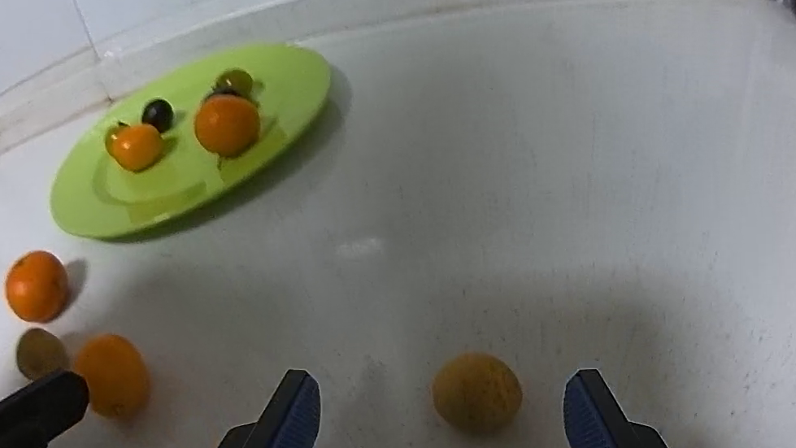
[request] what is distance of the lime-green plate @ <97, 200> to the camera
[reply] Looks like 0.269 metres.
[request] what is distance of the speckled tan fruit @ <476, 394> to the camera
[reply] Looks like 0.147 metres.
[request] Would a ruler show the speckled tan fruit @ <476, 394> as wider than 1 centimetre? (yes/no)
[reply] yes
